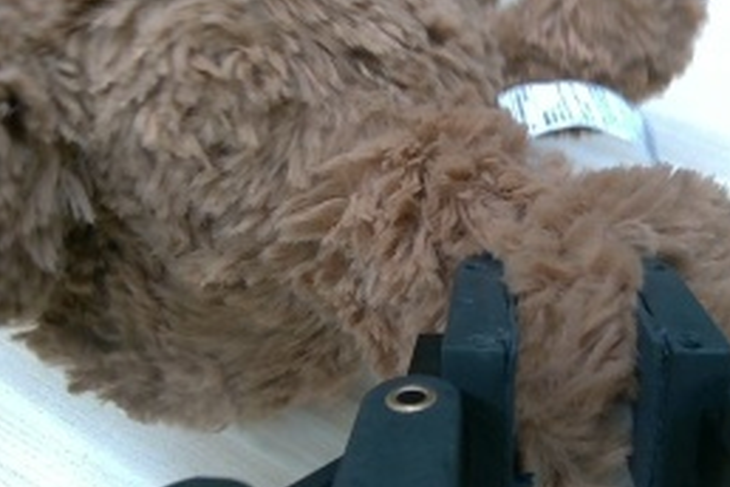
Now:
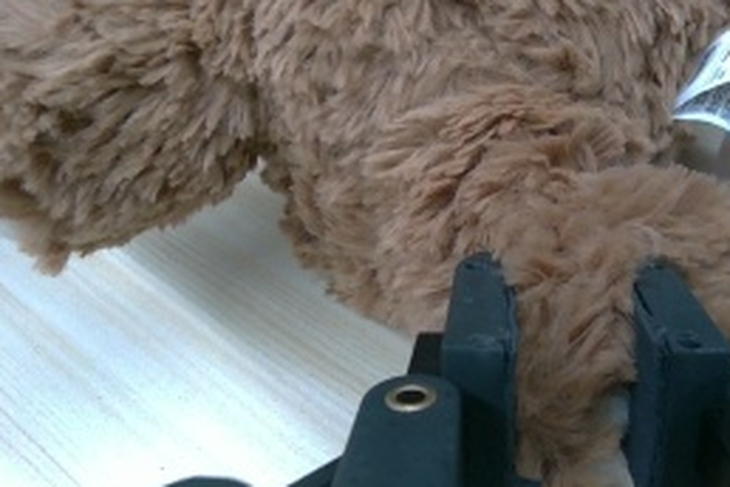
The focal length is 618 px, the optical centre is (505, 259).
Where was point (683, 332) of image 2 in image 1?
on the gripper
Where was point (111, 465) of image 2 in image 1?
out of view
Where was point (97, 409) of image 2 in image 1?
out of view
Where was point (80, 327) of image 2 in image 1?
out of view
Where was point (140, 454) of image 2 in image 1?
out of view
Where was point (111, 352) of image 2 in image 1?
out of view
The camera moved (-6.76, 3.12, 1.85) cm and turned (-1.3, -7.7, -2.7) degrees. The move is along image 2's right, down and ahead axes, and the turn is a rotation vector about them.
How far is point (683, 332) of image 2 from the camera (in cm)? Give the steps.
Match in image 1: it moves with the camera, so can't triangulate
Depth ~ 7.9 cm
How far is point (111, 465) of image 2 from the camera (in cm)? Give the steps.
Match in image 1: out of view, so can't triangulate
Depth ~ 18.4 cm
